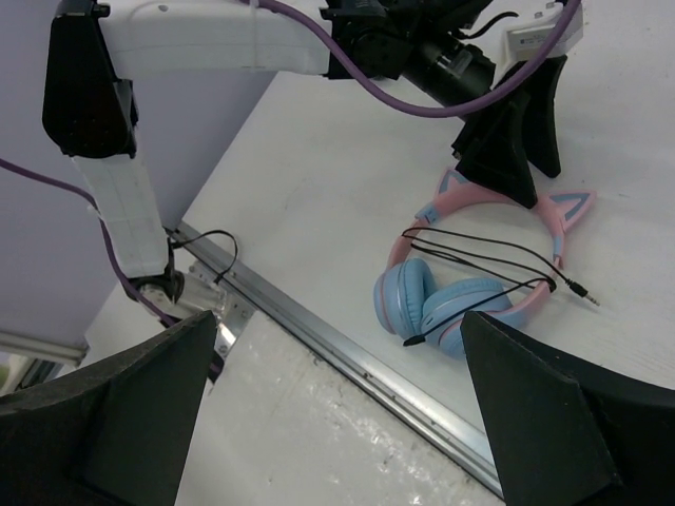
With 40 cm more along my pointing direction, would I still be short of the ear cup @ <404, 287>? no
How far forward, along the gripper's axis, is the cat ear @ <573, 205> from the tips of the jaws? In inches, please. 9.0 in
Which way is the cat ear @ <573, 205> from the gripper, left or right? right
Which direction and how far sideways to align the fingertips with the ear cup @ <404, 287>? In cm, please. right by 6.5 cm
